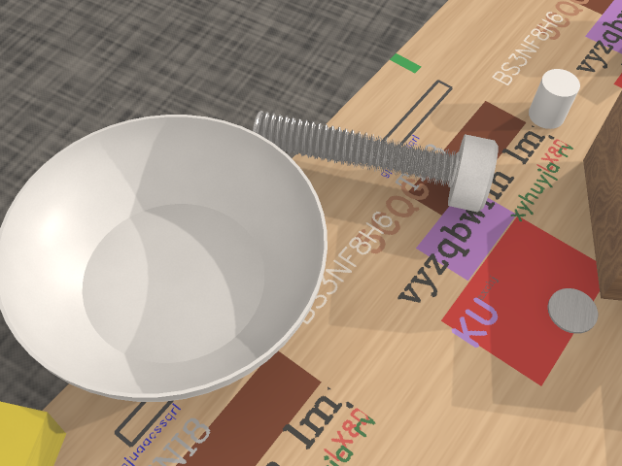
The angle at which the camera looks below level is 58 deg.
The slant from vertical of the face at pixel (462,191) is 19 deg.
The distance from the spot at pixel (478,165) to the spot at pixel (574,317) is 88 mm.
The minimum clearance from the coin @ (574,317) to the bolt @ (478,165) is 55 mm.
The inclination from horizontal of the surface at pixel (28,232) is 60 deg.
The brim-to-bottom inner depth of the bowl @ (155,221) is 37 mm.
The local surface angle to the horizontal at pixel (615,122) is 90 deg.
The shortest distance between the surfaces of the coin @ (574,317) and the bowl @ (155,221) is 116 mm.
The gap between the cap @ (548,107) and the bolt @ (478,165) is 49 mm.
